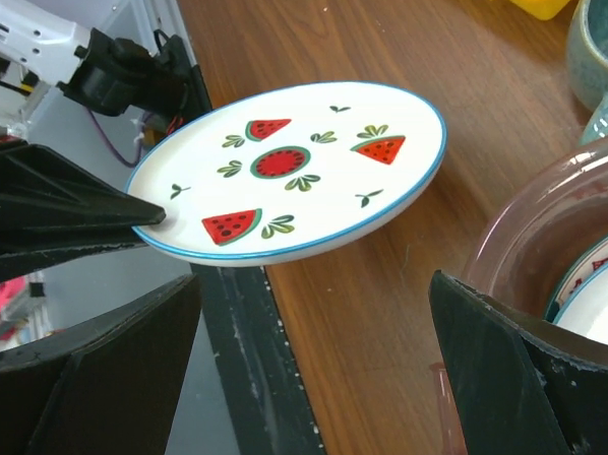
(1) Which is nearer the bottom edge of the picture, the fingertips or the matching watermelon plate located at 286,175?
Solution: the fingertips
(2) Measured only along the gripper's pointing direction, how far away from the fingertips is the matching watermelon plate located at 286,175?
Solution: approximately 10.9 cm
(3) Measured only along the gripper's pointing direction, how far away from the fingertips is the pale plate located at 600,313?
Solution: approximately 3.2 cm
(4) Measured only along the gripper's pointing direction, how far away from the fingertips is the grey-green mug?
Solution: approximately 16.1 cm
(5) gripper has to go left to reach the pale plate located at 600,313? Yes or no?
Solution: no
